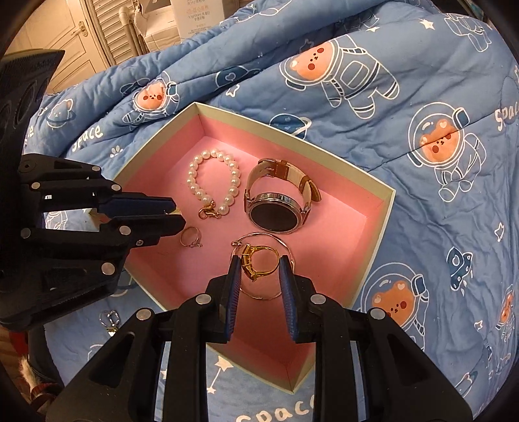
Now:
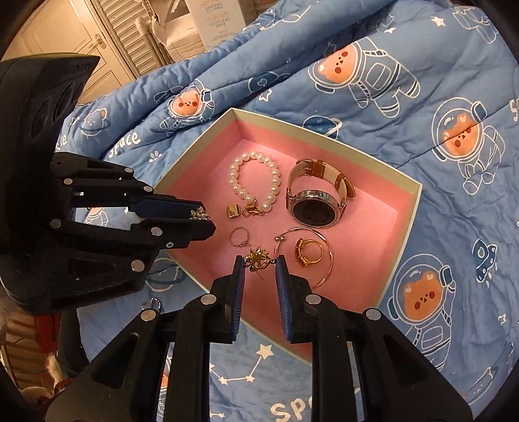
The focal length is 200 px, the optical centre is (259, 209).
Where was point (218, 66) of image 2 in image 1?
[187, 58]
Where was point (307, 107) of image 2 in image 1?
[275, 105]
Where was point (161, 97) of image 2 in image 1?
[127, 89]
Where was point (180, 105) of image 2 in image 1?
[145, 97]
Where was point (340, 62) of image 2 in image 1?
[314, 58]
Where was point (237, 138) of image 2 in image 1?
[199, 134]
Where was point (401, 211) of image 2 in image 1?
[372, 217]
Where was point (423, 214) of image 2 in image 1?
[394, 220]
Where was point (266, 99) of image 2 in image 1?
[233, 94]
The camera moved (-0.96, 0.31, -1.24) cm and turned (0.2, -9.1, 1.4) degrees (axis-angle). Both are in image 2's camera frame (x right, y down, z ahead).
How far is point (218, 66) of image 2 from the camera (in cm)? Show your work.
In image 1: (187, 58)
Lens distortion: too large to triangulate
Estimated depth ≈ 19.9 cm
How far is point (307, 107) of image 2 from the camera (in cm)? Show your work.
In image 1: (275, 105)
Lens distortion: too large to triangulate
Estimated depth ≈ 20.1 cm
